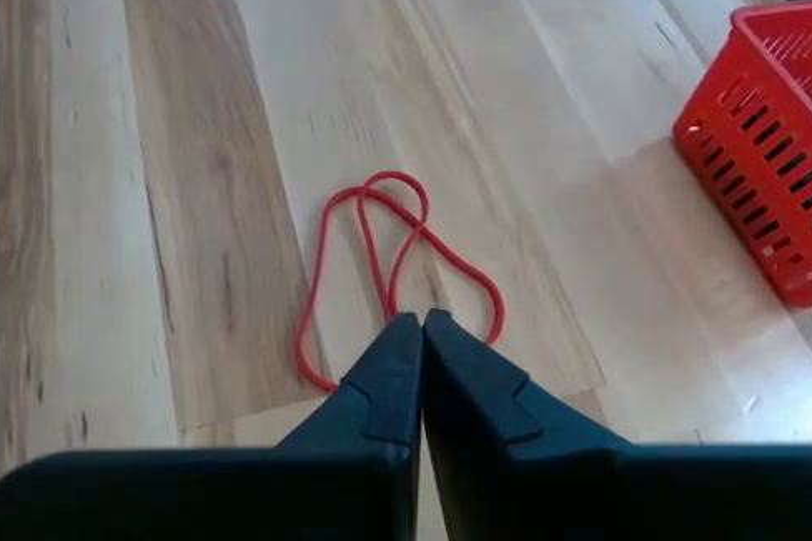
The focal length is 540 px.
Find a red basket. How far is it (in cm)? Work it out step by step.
Location: (806, 202)
Endpoints: (785, 4), (785, 300)
Span in pixels = 300 - 4 = 296 px
Physical span ≈ 11.1 cm
Depth = focal length · physical span / span in pixels = 540 · 11.1 / 296 = 20.2 cm
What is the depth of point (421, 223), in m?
0.185
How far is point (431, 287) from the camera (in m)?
0.179
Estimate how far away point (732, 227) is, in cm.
22.1
